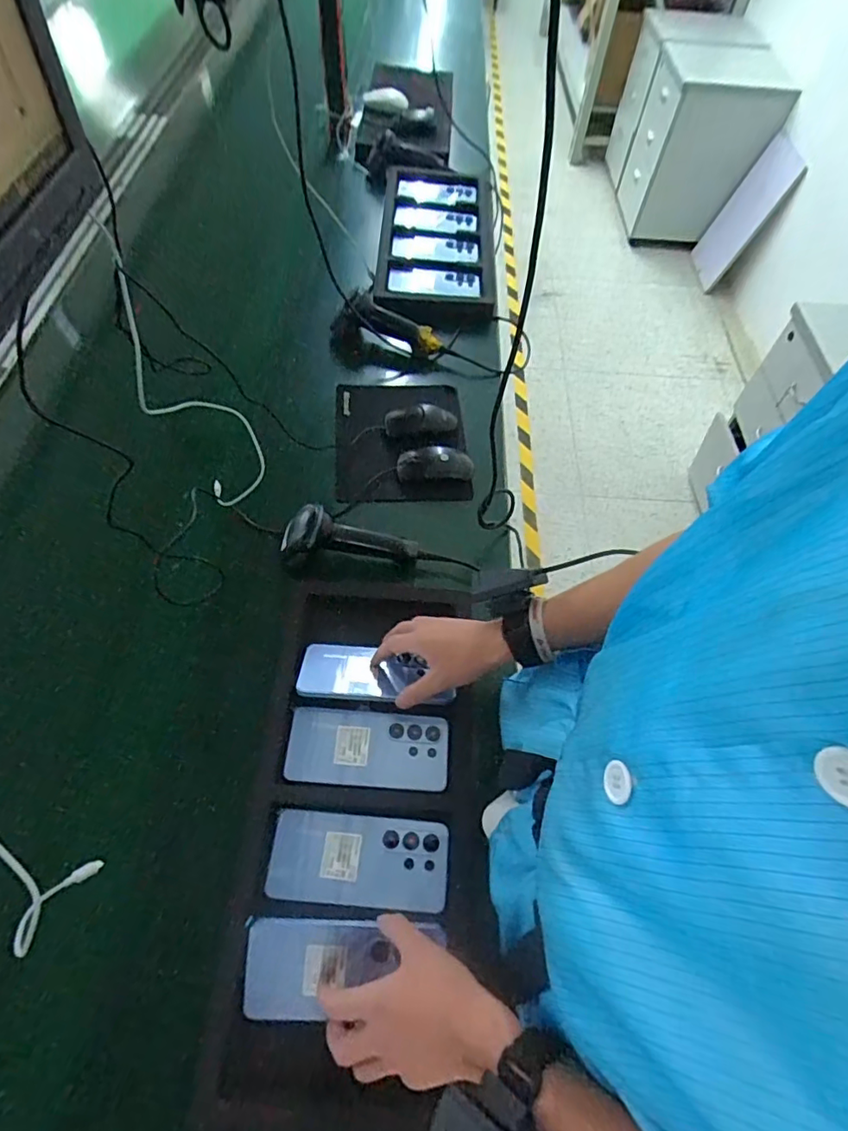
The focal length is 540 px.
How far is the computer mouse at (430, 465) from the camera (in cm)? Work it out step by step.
Edges: (395, 465), (473, 463)
Physical size ≈ 11.5 cm
Size in pixels = √((473 - 395)² + (465 - 463)²) = 78 px
Depth = focal length × physical size / size in pixels = 540 × 11.5 / 78 = 79.6 cm
